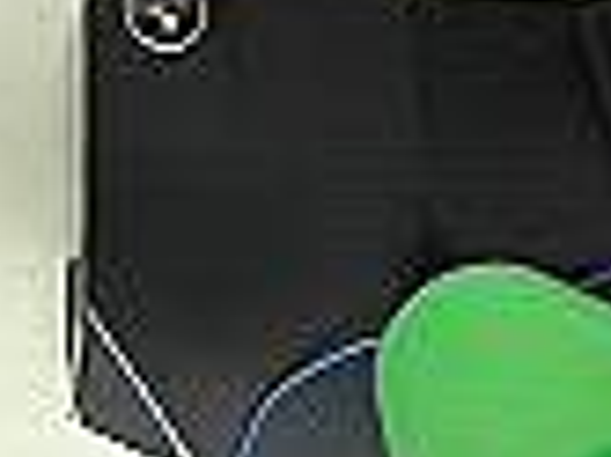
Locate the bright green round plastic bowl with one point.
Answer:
(599,409)

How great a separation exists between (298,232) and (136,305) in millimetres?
111

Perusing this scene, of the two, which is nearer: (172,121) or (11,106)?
(172,121)

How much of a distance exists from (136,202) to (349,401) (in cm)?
18.0

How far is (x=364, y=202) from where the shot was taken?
0.440 metres

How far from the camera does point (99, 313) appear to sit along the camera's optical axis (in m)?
0.395

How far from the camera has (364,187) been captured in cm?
44.3

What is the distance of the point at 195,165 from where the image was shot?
16.84 inches

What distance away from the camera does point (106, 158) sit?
41.8 cm

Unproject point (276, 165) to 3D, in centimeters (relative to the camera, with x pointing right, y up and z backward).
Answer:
(-1.9, 4.1, -43.7)

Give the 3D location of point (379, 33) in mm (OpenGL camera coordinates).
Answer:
(51, 136, -473)

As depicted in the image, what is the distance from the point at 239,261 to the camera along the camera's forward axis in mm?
417

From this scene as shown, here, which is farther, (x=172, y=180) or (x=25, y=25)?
(x=25, y=25)

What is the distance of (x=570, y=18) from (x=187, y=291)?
395 millimetres

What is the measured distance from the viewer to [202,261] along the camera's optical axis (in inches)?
16.26

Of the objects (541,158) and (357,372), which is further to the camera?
(541,158)

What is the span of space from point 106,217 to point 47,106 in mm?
346

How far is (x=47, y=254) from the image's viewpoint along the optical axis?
2.273 feet
